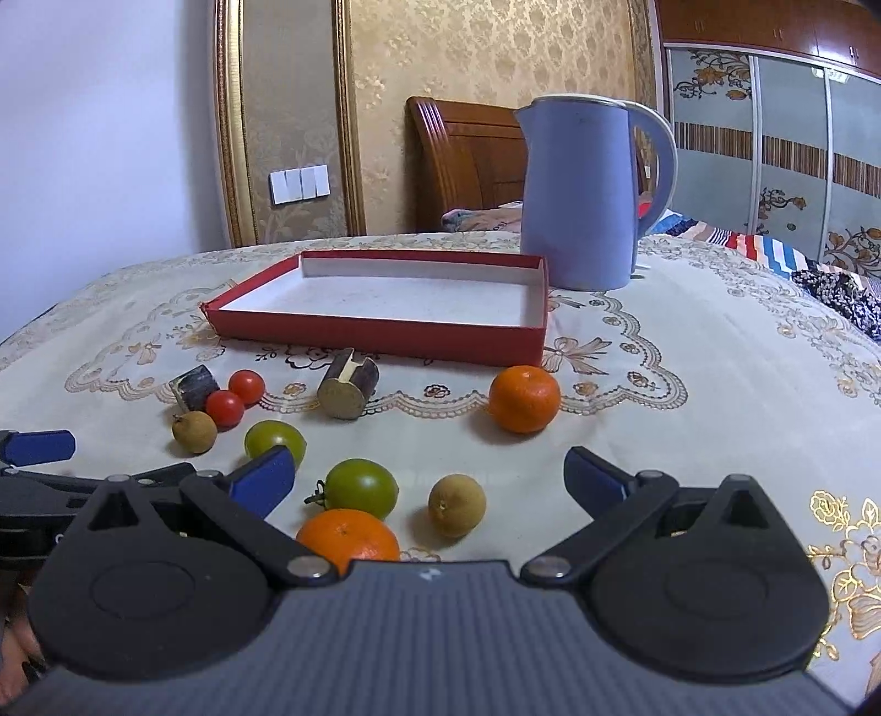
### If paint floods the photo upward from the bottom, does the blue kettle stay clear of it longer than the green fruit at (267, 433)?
Yes

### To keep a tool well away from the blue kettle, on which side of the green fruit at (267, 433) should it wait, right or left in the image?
Left

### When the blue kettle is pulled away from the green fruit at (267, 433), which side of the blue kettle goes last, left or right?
Left

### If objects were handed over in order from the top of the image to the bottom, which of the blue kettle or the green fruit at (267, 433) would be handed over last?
The green fruit

